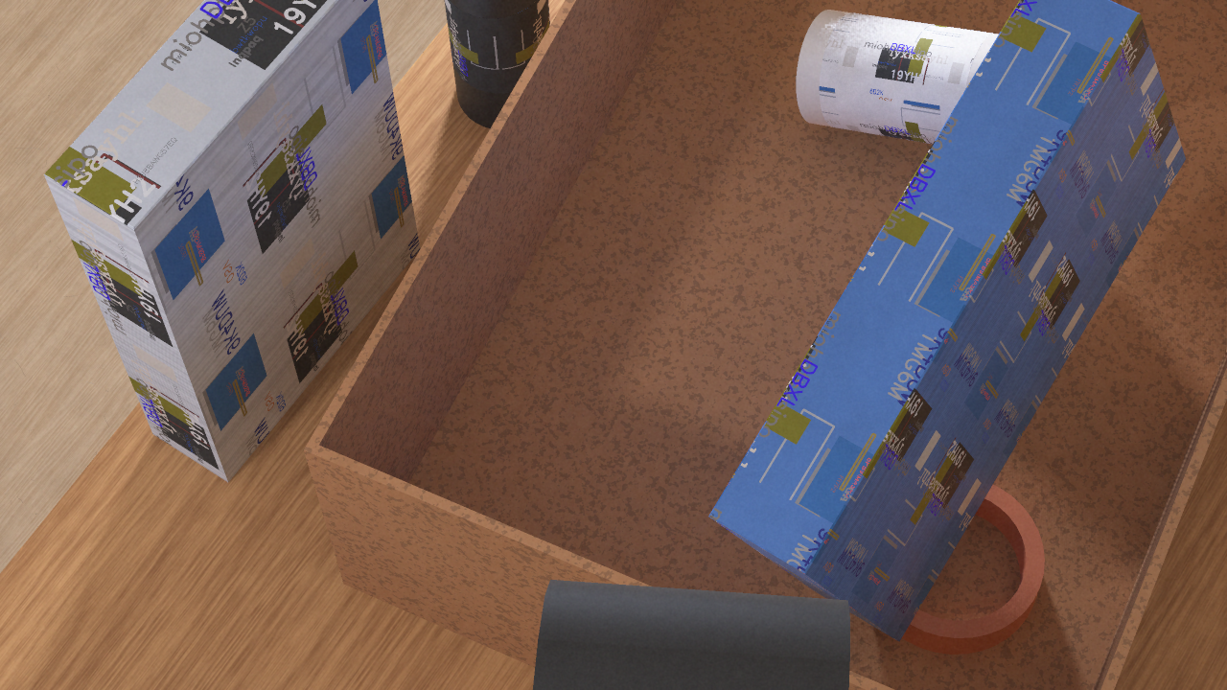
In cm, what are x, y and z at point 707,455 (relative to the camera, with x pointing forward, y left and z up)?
(136.1, -5.3, -6.2)

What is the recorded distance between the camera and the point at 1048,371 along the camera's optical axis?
1.27m

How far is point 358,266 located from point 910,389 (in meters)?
0.39

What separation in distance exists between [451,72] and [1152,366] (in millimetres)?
459

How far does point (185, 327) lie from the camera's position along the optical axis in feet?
3.98

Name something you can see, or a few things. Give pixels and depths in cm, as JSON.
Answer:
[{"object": "box", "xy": [242, 213], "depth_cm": 120.3}]

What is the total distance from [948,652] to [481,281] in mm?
326

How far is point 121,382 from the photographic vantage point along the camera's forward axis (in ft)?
7.62

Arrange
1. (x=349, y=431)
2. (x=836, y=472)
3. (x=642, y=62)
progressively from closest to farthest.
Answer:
(x=836, y=472) → (x=349, y=431) → (x=642, y=62)

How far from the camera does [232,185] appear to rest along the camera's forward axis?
3.869ft

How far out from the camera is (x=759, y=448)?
1.12 m

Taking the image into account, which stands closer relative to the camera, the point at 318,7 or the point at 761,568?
the point at 318,7

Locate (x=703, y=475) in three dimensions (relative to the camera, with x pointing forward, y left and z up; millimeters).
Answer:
(1355, -50, -73)

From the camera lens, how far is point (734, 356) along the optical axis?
139.0cm

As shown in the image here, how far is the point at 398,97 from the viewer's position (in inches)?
58.37

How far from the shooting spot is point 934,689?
129.3 centimetres

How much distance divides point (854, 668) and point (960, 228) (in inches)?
11.51

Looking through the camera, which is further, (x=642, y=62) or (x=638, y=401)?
(x=642, y=62)
